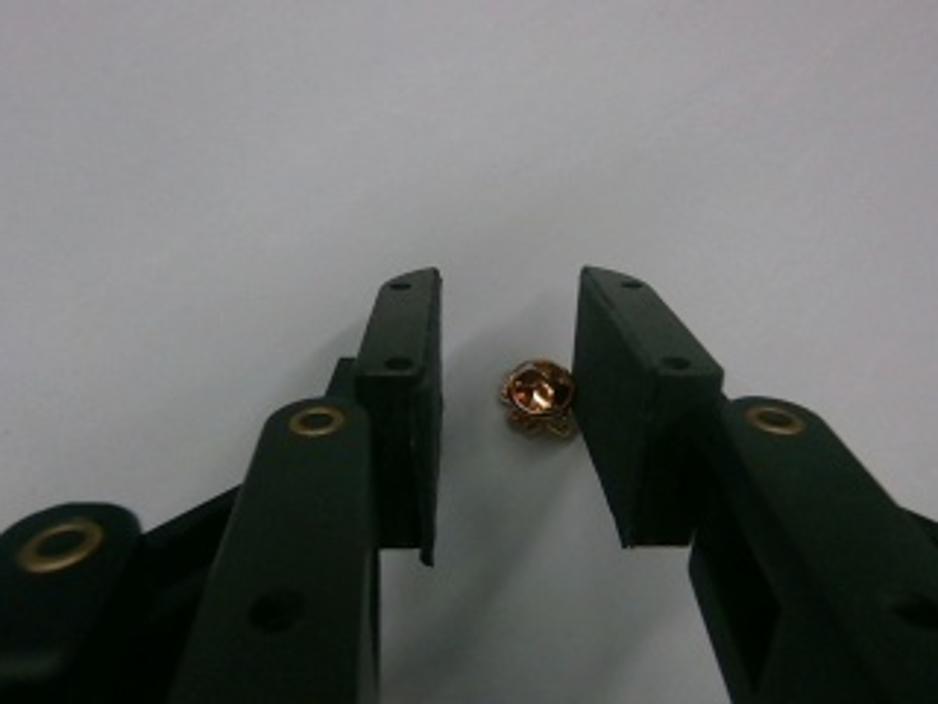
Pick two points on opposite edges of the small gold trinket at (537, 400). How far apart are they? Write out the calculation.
Physical size: about 1.2 cm
Opposite edges: (537, 362), (537, 432)
Size in pixels = 432 - 362 = 70 px
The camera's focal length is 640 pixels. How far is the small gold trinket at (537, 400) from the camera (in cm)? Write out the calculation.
Distance from the camera = focal length * physical size / size in pixels = 640 * 1.2 / 70 = 11.0 cm
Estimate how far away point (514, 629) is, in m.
0.097
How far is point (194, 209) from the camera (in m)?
0.128
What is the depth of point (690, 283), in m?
0.122
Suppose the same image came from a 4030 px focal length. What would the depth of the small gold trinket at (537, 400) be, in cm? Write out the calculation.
Distance from the camera = focal length * physical size / size in pixels = 4030 * 1.2 / 70 = 69.1 cm
